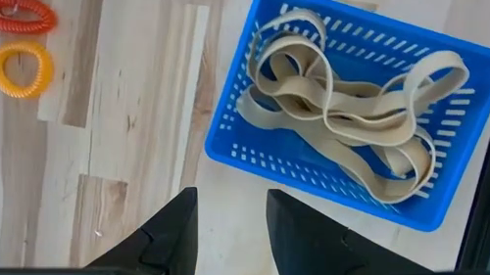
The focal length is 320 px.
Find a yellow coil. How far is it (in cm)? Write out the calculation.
Location: (32, 47)
Endpoints: (22, 41), (22, 97)
Apparent span = 97 − 41 = 56 px
Real span ≈ 4.7 cm
Distance = focal length × real span ÷ apparent span = 320 × 4.7 ÷ 56 = 26.9 cm
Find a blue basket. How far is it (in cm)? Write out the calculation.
Location: (376, 45)
Endpoints: (231, 64), (474, 146)
Apparent span = √((474 − 231)² + (146 − 64)²) = 256 px
Real span ≈ 15.3 cm
Distance = focal length × real span ÷ apparent span = 320 × 15.3 ÷ 256 = 19.1 cm
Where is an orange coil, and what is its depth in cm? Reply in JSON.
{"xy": [1, 0], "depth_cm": 25.8}
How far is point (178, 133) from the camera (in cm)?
26.3
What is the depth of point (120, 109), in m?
0.266
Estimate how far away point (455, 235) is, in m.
0.247
